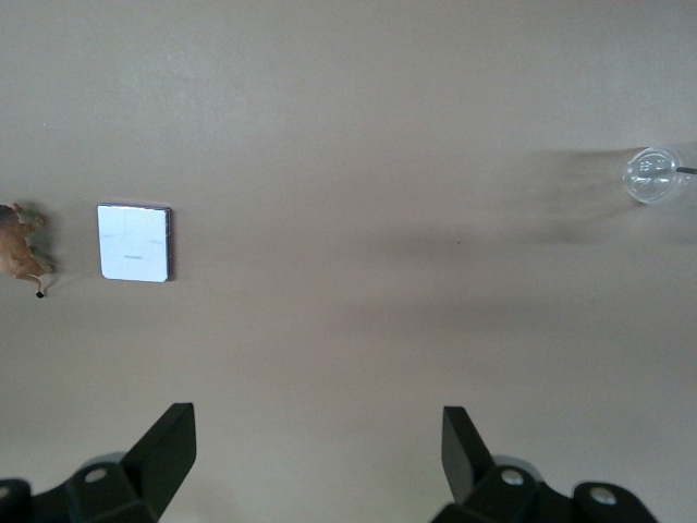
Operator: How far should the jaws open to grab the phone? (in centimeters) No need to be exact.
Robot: 8cm
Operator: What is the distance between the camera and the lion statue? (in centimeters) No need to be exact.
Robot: 46cm
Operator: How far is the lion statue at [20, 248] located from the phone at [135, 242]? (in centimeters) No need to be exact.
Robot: 12cm
